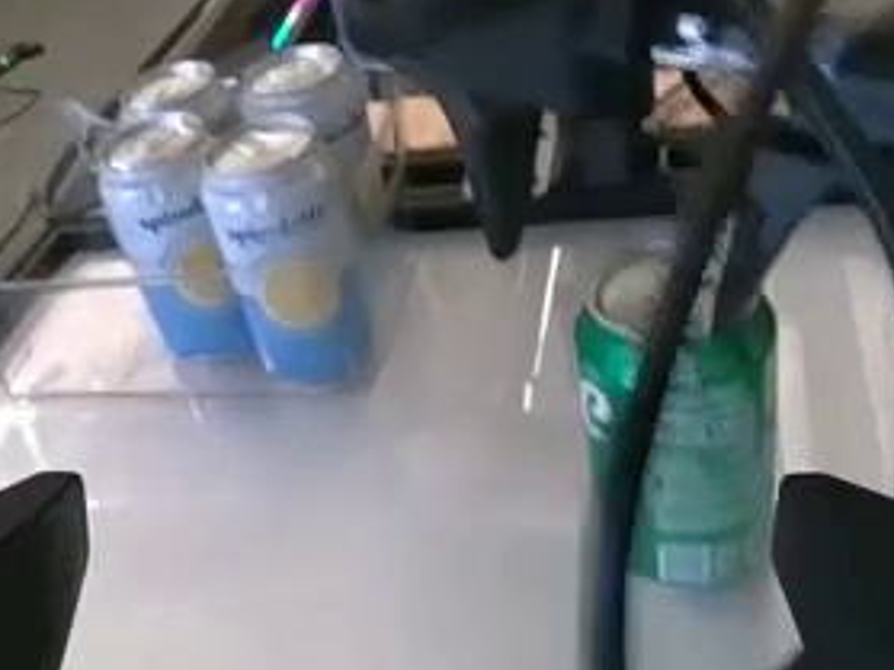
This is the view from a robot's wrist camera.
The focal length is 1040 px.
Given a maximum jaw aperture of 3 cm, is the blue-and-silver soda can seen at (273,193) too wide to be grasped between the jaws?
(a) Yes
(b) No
a
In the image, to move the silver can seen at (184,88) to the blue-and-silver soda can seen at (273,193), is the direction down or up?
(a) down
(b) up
a
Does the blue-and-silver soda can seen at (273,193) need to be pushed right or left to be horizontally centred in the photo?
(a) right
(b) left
a
